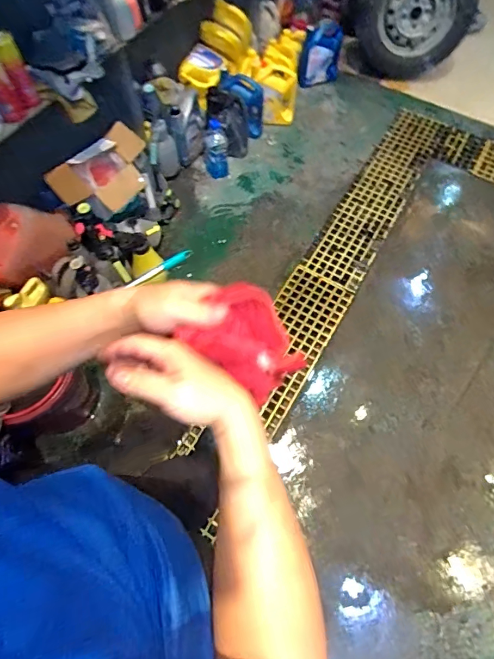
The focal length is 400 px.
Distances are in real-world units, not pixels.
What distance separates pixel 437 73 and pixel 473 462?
86.08 inches

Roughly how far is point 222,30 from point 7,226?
1293 mm

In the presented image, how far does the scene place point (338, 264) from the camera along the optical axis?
179.2 cm

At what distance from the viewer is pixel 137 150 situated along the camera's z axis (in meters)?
1.485

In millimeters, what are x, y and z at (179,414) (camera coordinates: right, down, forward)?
(-61, 76, 370)

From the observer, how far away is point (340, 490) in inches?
55.07

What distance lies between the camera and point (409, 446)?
1471 mm

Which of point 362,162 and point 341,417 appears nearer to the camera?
point 341,417

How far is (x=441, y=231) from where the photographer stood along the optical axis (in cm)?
187.5

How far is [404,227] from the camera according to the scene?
188.8 centimetres

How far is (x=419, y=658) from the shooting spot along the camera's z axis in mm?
1243

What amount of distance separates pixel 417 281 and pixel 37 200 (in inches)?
60.91

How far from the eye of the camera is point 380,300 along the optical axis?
1.738 metres

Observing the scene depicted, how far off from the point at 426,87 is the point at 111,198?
2.026 metres

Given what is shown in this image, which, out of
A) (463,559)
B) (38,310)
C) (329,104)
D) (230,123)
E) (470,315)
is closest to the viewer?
(38,310)

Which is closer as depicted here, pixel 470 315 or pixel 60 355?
pixel 60 355

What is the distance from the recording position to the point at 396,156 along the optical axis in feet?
6.881

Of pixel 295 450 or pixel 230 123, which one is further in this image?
pixel 230 123

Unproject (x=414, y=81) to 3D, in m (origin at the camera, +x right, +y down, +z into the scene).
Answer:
(0.993, -1.477, 2.320)

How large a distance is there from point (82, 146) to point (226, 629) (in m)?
1.525

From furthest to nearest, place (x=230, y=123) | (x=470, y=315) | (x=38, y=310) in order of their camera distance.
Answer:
(x=230, y=123) → (x=470, y=315) → (x=38, y=310)

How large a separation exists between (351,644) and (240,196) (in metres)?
1.721

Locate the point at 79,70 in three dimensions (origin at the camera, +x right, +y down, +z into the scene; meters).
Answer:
(-0.505, -0.780, 1.170)
